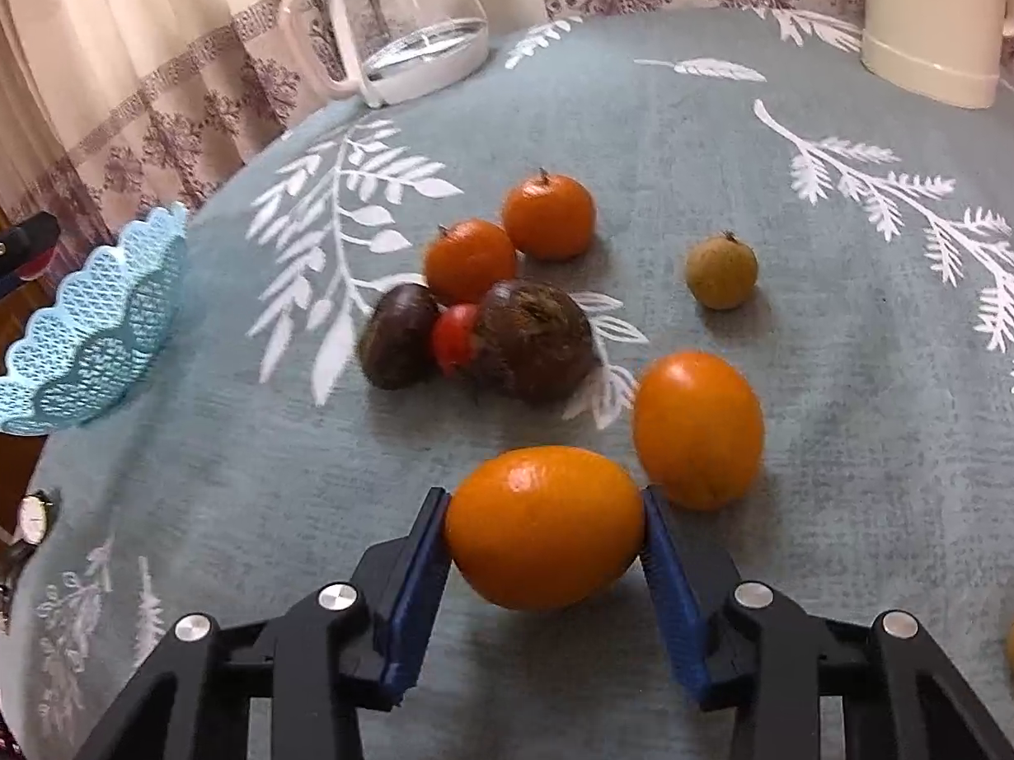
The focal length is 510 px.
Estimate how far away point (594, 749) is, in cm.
9.7
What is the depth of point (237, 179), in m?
0.41
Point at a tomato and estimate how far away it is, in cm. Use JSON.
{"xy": [451, 337], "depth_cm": 17.3}
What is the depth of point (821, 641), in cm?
6.5
